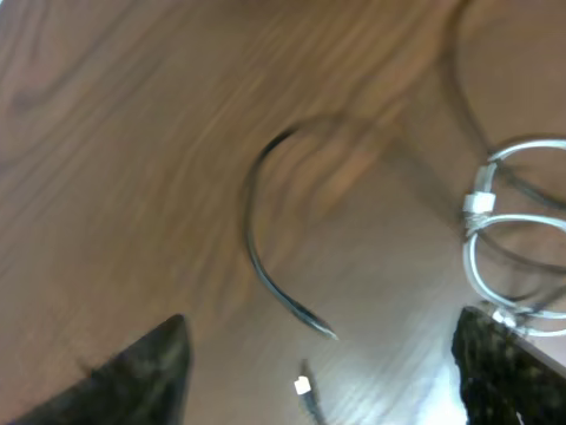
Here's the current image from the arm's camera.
Question: The point at x=234, y=405 is how far from the camera? In inches, please. Number only.
Answer: 13.9

Question: Depth to the point at x=111, y=391, please. In inches, please. Number only.
Answer: 2.6

Question: Find the distance between the point at x=423, y=272 and the camera. In inches, please. Number only.
Answer: 11.9

Question: Which object, the point at x=318, y=53 or the point at x=15, y=17, has more distance to the camera?
Answer: point at x=15, y=17

